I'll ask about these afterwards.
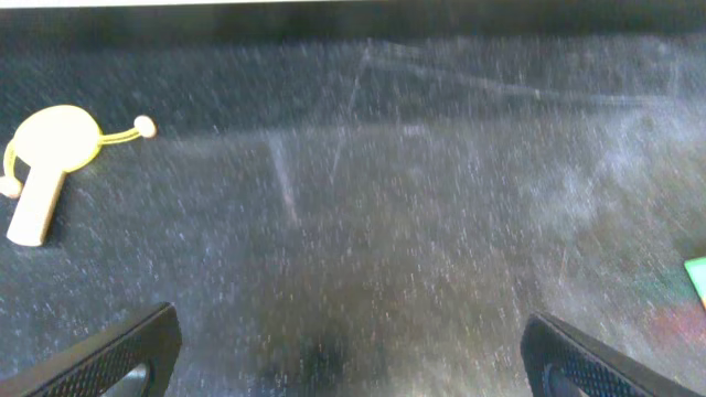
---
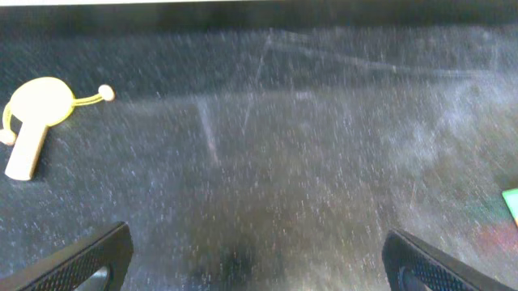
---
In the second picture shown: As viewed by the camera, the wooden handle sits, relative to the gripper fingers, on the left.
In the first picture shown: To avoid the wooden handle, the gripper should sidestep right.
